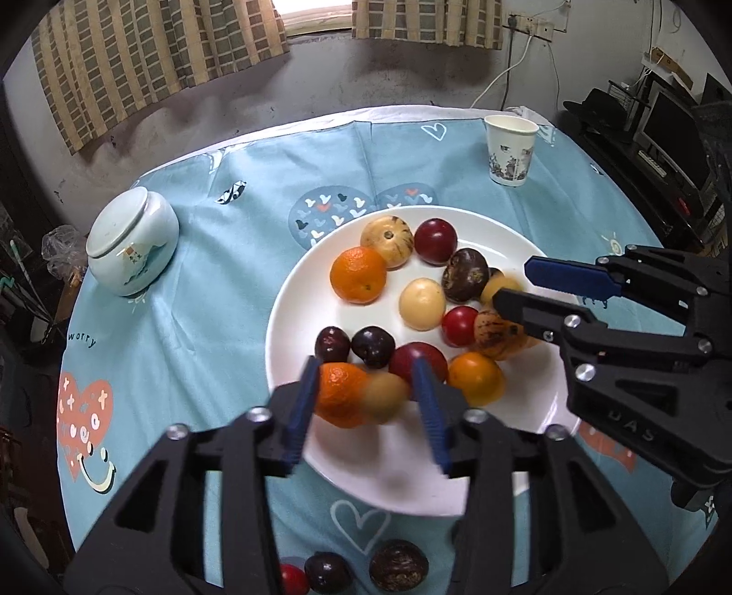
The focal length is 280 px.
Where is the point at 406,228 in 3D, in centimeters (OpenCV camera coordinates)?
(3.5, -5.3, 23.4)

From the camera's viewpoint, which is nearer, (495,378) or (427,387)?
(427,387)

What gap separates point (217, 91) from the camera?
636 millimetres

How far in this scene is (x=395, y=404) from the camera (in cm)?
15.2

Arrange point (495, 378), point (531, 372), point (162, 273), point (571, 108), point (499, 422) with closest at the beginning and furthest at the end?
point (499, 422) < point (495, 378) < point (531, 372) < point (162, 273) < point (571, 108)

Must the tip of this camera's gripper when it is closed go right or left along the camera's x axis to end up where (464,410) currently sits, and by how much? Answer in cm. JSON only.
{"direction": "right", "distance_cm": 3.1}

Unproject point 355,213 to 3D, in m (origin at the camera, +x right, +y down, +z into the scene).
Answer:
(-0.011, -0.084, 0.299)

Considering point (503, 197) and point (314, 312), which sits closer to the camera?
point (314, 312)

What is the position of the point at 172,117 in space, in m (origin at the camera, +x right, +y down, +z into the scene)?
(-0.655, -0.583, 0.647)

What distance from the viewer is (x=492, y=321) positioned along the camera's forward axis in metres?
0.164

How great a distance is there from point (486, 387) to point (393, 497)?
0.091 meters

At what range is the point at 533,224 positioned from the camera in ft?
0.904

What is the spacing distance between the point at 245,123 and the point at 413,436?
39.10 inches

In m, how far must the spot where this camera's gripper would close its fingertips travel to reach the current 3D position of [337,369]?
0.038

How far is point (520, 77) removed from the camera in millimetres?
701

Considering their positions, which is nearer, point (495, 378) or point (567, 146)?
point (495, 378)

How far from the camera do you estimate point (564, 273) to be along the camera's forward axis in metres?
0.122

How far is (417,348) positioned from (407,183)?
0.219 meters

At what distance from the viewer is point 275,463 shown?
0.201ft

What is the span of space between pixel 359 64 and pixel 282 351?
89.8 cm

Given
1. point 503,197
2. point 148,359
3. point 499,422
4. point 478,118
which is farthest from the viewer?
point 478,118

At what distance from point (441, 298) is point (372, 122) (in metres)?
0.342

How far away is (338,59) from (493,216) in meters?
0.765

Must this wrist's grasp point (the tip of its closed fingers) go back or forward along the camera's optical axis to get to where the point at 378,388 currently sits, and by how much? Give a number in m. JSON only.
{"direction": "forward", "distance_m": 0.025}

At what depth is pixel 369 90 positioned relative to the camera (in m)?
0.765

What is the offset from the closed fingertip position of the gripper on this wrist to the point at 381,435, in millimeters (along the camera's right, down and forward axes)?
(11, 66, 45)

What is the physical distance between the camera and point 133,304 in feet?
0.818
